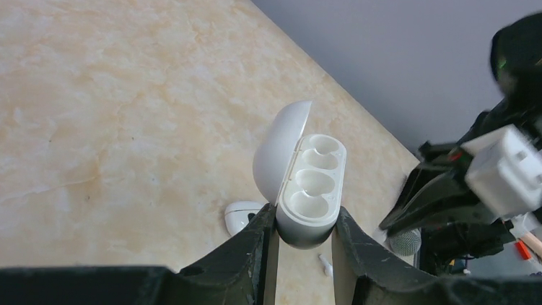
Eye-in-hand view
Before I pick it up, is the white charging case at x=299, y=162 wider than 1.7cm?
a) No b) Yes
b
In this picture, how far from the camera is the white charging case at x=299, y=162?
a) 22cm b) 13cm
b
